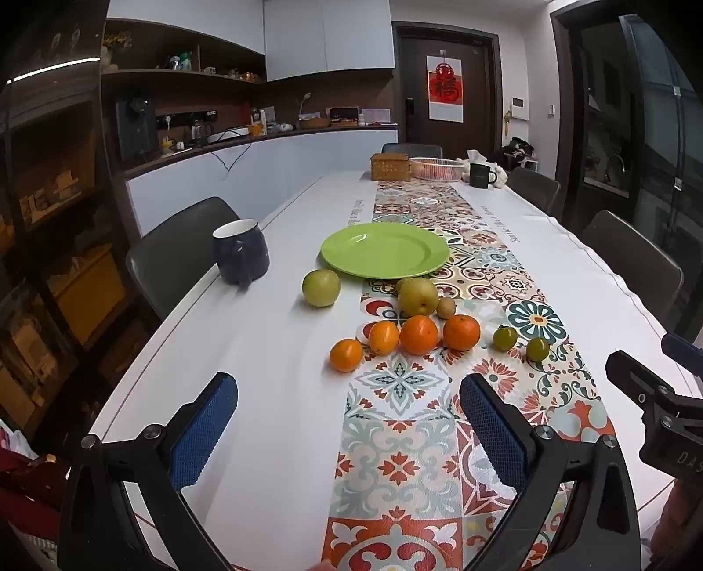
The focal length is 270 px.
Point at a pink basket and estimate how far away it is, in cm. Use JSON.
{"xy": [435, 168], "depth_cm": 98.3}
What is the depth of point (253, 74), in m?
1.558
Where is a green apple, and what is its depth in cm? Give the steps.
Position in the image: (321, 288)
Endpoints: (301, 288), (340, 288)
Apparent span = 340 - 301 = 39 px
Real span ≈ 4.9 cm
Depth = focal length * real span / apparent span = 270 * 4.9 / 39 = 33.9 cm
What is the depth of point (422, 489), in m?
0.162
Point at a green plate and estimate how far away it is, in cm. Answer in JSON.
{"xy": [385, 249], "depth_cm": 47.6}
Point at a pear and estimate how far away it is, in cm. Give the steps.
Position in the image: (418, 297)
Endpoints: (397, 298), (438, 296)
Apparent span = sqrt((438 - 397)^2 + (298 - 296)^2) = 41 px
Real span ≈ 4.9 cm
Depth = focal length * real span / apparent span = 270 * 4.9 / 41 = 32.3 cm
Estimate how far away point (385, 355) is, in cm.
28.1
